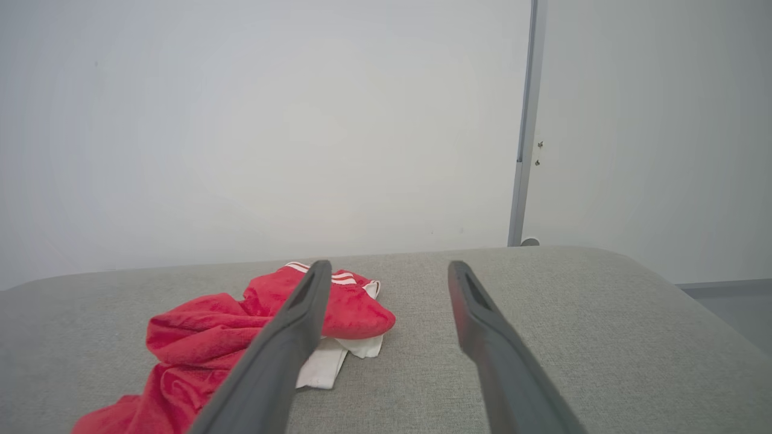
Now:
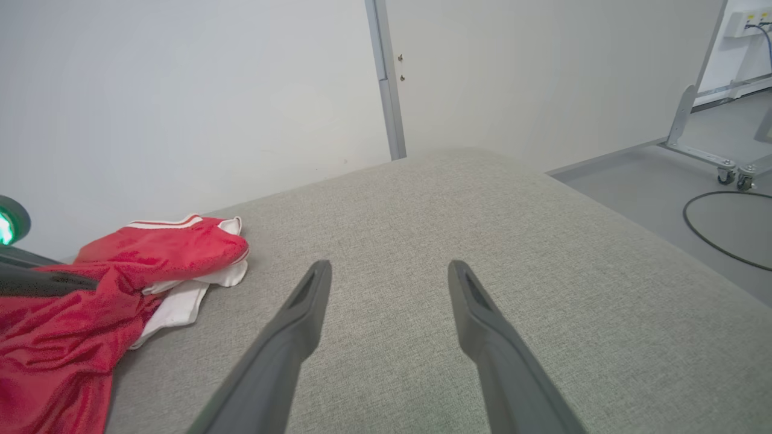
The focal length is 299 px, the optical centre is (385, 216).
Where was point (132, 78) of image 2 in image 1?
[304, 127]
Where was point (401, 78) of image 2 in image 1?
[536, 163]
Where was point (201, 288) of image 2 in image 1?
[342, 351]
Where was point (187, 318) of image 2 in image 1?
[330, 383]
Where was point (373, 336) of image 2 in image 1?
out of view
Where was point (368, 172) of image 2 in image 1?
[497, 257]
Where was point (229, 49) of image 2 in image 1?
[387, 117]
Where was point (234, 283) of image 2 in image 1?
[370, 354]
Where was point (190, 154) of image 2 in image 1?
[328, 197]
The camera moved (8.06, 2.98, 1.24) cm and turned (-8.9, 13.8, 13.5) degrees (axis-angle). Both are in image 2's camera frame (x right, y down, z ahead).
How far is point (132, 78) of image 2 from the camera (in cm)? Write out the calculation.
Match in image 1: (304, 127)
Lens distortion: too large to triangulate
Estimated depth: about 44.8 cm
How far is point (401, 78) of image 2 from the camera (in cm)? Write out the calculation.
Match in image 1: (536, 163)
Lens distortion: small
Corrected for the turn = (536, 163) rotated by (8.9, -13.8, -13.5) degrees = (439, 95)
Shift in x = 439 - 401 = 38 px
Pixels from centre = 439 - 385 = 54 px
Depth = (focal length * move right - pixels from centre * move ahead) / shift = (299 * 8.06 - 54 * 1.24) / 38 = (2409.94 - 66.96) / 38 = 2342.98 / 38 = 61.7 cm
